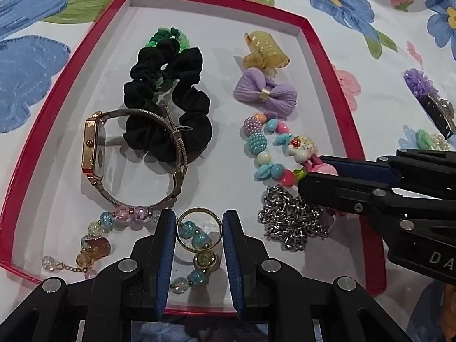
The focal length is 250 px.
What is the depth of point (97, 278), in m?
0.070
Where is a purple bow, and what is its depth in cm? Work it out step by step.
Pixel: (254, 86)
Endpoints: (239, 80), (295, 106)
Size in pixels = √((295 − 239)² + (106 − 80)²) = 62 px
Physical size ≈ 4.8 cm
Depth = focal length × physical size ÷ size in pixels = 250 × 4.8 ÷ 62 = 19.4 cm
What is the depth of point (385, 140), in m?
0.217
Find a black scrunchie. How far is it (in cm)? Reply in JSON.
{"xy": [144, 134], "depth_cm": 14.7}
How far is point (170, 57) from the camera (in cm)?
16.3
